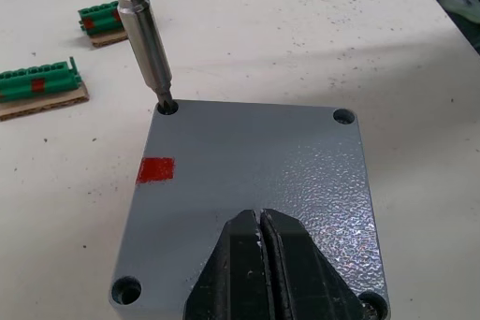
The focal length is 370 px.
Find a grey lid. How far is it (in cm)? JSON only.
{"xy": [259, 174], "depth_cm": 11.2}
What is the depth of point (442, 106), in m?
0.213
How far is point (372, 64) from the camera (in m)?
0.235
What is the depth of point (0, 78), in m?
0.200
